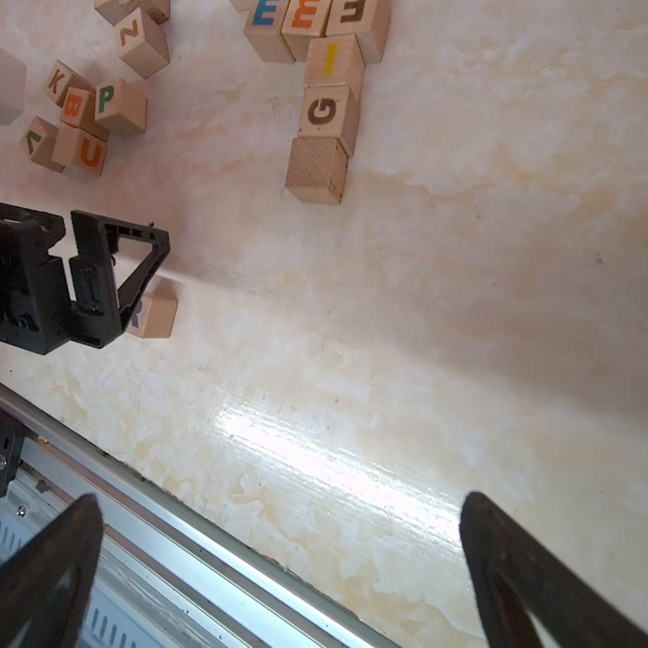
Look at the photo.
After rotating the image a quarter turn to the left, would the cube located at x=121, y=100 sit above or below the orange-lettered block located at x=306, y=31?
below

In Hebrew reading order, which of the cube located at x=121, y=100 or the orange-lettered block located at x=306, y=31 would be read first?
the orange-lettered block

